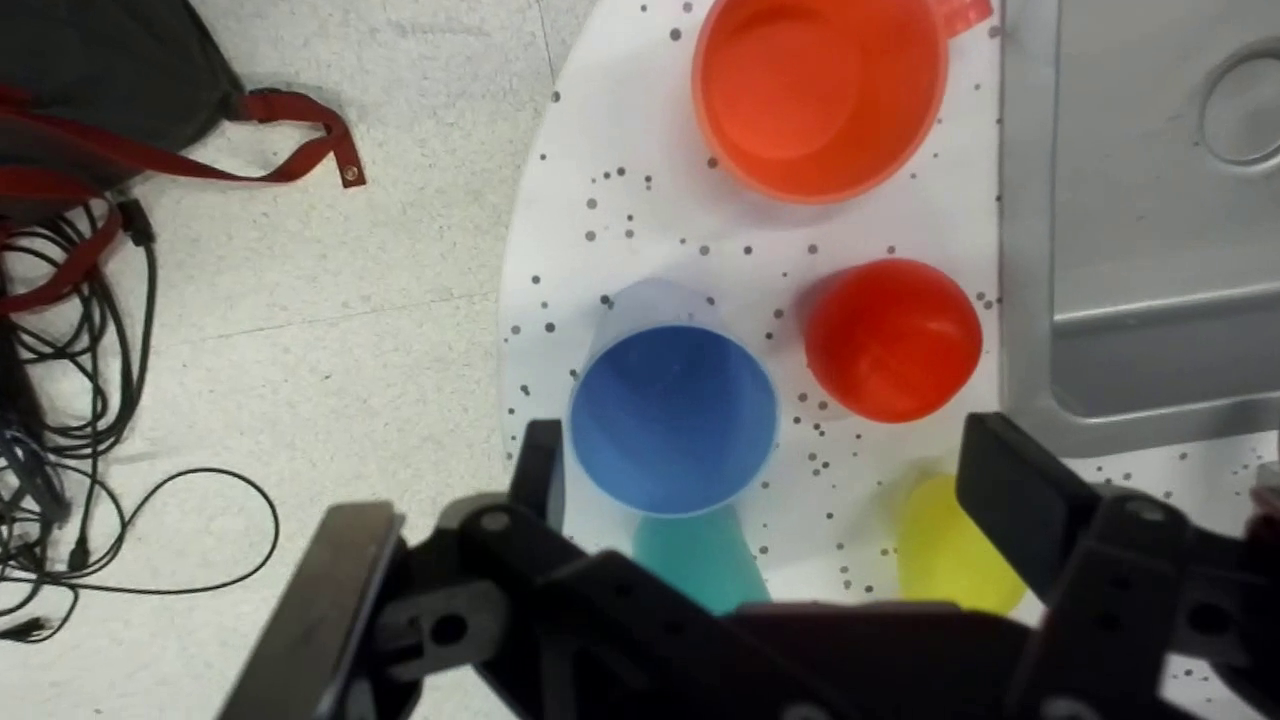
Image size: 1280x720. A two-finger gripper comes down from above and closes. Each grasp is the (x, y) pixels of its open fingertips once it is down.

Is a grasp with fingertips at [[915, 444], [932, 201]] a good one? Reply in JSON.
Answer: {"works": true}

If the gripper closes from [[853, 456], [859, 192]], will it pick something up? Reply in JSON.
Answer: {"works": false, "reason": "blocked"}

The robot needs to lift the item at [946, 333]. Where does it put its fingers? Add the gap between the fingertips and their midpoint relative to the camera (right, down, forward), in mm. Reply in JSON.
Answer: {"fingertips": [[870, 429], [883, 222]], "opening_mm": 63, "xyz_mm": [70, -9, 216]}

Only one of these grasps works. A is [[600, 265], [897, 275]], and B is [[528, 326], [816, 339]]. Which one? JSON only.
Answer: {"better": "B", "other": "slips"}

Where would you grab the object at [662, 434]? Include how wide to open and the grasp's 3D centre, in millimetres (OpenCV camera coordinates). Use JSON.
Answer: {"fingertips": [[539, 391], [805, 372]], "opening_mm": 69, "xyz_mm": [9, 6, 189]}

